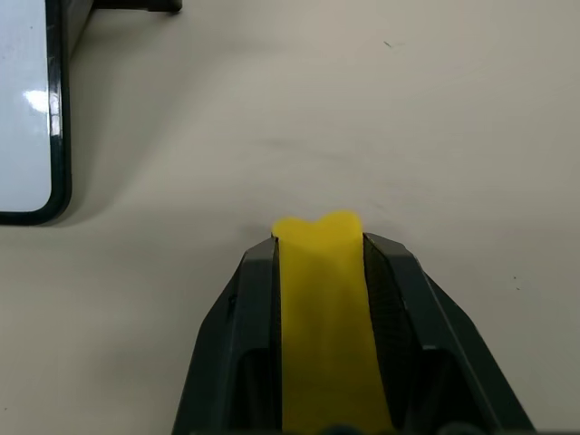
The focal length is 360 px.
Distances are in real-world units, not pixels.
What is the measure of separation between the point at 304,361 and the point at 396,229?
62 mm

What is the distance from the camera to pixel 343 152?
0.14m

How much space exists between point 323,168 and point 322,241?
4.4 cm

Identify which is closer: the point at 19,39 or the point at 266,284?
the point at 266,284

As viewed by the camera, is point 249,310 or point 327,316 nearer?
point 249,310

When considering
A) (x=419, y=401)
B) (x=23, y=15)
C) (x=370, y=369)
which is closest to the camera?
(x=419, y=401)

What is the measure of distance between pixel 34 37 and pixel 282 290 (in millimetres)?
118

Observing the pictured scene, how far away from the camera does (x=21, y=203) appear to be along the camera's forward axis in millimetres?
120

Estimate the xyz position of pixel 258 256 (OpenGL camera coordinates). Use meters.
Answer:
(-0.006, -0.009, -0.078)

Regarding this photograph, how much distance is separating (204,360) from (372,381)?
0.04 metres

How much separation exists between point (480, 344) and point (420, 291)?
13 mm

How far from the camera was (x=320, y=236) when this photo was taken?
0.10m

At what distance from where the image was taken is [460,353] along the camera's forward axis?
61 mm

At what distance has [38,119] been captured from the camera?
0.12m

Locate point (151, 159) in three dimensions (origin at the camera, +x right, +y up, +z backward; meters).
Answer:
(-0.051, 0.022, -0.137)

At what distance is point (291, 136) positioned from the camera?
13.9 centimetres

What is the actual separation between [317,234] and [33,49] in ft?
0.37

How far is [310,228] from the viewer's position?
4.01 inches

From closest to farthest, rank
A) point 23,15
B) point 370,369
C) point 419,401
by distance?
point 419,401 → point 370,369 → point 23,15

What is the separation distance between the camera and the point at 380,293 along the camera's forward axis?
0.08 metres

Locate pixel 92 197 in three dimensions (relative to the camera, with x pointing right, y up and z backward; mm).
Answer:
(-71, 7, -131)

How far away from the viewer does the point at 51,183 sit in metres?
0.12
